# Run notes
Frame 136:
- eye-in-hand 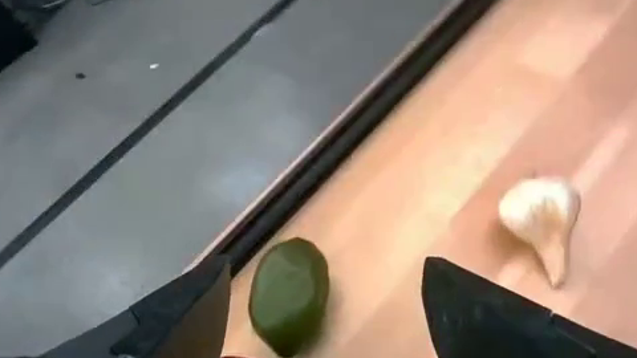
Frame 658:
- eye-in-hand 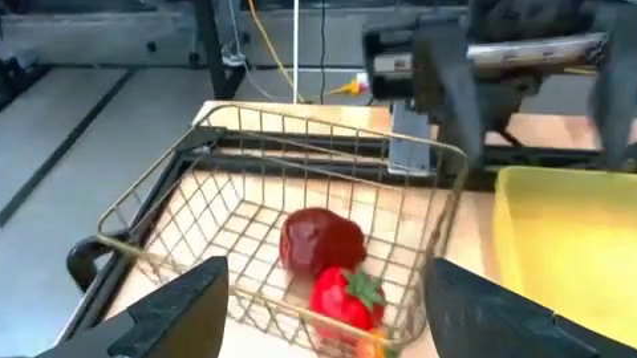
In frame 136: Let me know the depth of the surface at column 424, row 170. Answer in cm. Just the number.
34
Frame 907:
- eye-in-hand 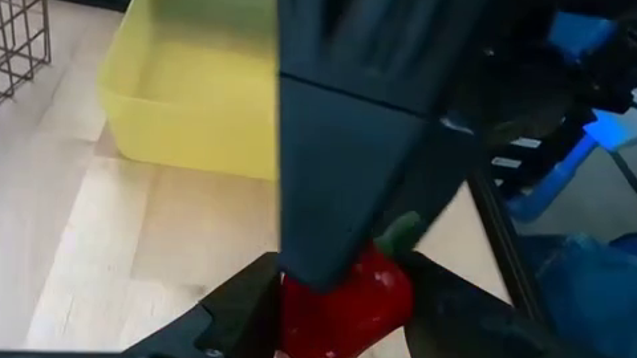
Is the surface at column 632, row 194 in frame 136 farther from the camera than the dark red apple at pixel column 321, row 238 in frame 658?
No
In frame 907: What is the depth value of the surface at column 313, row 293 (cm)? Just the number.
9
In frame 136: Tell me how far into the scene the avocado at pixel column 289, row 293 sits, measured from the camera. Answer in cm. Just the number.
26
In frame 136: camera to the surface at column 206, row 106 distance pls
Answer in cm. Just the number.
166
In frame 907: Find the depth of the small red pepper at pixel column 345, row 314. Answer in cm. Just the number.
9
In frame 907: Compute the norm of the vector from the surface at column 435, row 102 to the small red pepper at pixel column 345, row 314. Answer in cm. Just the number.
5
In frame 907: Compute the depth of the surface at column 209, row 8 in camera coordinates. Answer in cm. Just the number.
41
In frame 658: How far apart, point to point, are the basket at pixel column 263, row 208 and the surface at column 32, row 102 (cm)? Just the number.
249
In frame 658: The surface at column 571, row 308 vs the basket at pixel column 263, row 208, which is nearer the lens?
surface at column 571, row 308
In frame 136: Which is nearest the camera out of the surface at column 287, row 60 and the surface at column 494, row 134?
surface at column 494, row 134
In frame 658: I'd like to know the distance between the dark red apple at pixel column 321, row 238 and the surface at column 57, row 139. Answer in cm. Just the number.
218
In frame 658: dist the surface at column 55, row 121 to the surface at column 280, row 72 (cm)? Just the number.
127
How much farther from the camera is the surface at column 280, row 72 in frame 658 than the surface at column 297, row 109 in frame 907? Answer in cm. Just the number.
243
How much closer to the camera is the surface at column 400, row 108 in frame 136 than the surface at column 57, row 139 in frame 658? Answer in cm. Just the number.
173
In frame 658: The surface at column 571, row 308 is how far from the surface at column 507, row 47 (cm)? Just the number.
29
